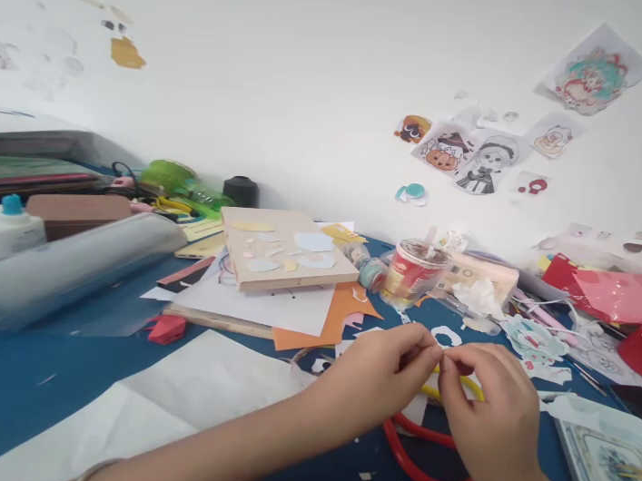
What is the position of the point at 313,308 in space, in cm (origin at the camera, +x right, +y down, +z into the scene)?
(-0.5, 10.9, 38.3)

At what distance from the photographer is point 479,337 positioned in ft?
1.35

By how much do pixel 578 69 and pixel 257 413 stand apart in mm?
695

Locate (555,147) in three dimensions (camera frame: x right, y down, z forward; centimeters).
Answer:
(42.7, -22.9, 42.7)

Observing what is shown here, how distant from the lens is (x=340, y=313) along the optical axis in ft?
1.31

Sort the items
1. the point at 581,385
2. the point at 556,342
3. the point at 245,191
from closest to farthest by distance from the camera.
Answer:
the point at 581,385, the point at 556,342, the point at 245,191

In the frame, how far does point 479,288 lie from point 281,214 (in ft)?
1.23

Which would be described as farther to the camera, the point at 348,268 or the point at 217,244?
the point at 217,244

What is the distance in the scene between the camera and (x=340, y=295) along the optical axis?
426mm

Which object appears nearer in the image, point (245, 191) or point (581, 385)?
point (581, 385)

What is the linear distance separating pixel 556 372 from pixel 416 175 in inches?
19.10

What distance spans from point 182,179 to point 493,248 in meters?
0.71

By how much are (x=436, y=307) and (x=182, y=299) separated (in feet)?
1.15

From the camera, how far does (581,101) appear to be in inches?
14.62

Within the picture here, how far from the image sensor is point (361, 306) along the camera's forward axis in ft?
1.40

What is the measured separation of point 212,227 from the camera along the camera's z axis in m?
0.61

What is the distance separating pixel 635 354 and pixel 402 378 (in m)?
0.53

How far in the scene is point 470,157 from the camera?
493mm

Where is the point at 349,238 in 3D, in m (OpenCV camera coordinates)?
(0.058, -0.005, 0.581)

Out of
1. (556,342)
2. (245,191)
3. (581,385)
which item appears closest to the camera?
(581,385)

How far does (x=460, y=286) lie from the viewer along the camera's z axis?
46.5cm

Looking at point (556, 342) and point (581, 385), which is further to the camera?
point (556, 342)

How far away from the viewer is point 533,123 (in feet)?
1.38
